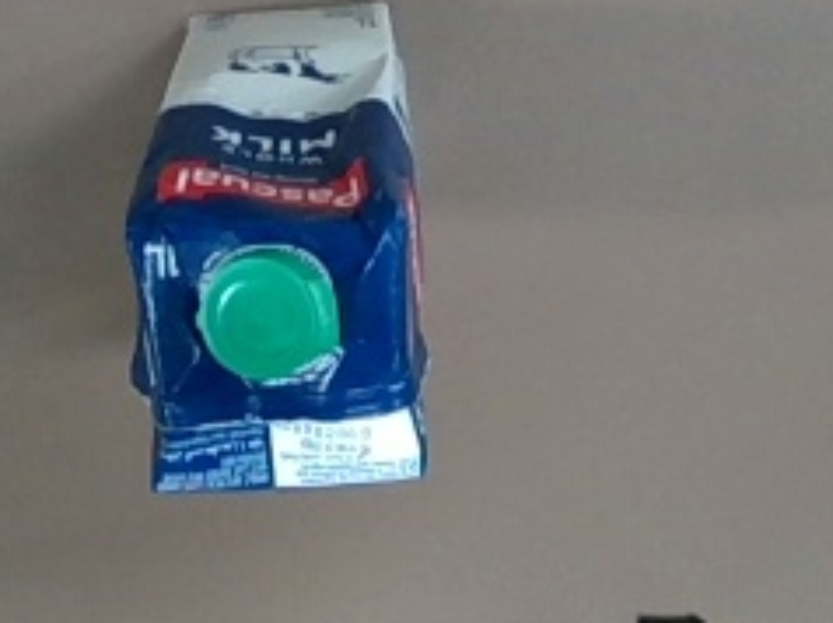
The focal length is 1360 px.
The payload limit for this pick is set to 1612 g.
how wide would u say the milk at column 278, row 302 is roughly 7.0cm
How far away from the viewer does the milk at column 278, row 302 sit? roughly 31.9cm
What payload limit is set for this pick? The payload limit is set to 1612 g.
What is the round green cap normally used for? It is used to seal the container and is taken off to pour out what's inside.
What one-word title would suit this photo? Milk
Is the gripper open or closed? It can't be told from this photo, as too little of the gripper is in view.
